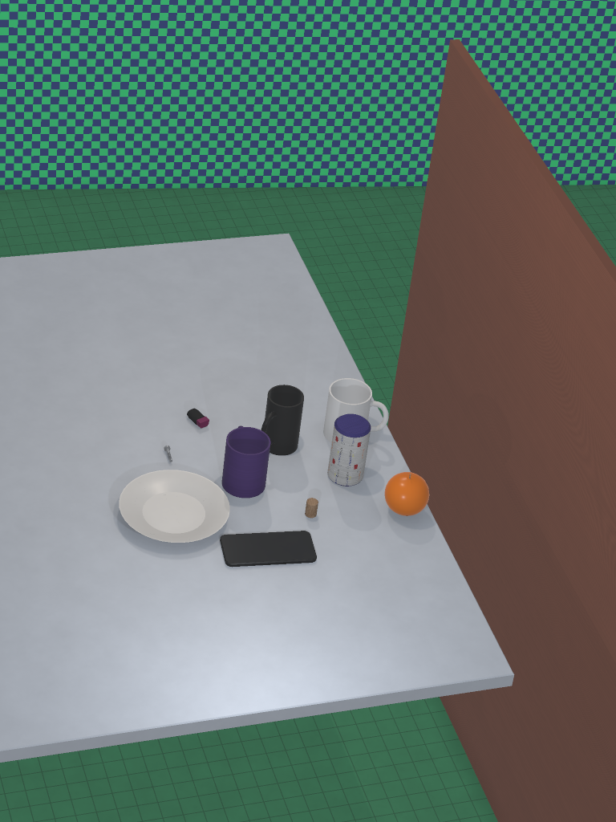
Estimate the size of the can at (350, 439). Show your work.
True size: about 13.2 cm
Endpoints: (344, 485), (354, 414)
Size in the image = sqrt((354 - 344)^2 + (485 - 414)^2) = 72 px
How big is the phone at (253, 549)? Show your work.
True size: about 16.1 cm
Endpoints: (222, 551), (313, 546)
Size in the image = sqrt((313 - 222)^2 + (551 - 546)^2) = 91 px
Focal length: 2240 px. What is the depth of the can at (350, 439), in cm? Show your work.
Depth = focal length * true size / size in the image = 2240 * 13.2 / 72 = 410.7 cm
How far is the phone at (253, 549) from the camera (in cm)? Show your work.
Depth = focal length * true size / size in the image = 2240 * 16.1 / 91 = 396.3 cm
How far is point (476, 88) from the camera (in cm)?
441.5
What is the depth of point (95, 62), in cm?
619.5
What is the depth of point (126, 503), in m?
3.939
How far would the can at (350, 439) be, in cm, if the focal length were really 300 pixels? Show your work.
Depth = focal length * true size / size in the image = 300 * 13.2 / 72 = 55.0 cm
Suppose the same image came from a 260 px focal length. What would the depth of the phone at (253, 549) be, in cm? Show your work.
Depth = focal length * true size / size in the image = 260 * 16.1 / 91 = 46.0 cm
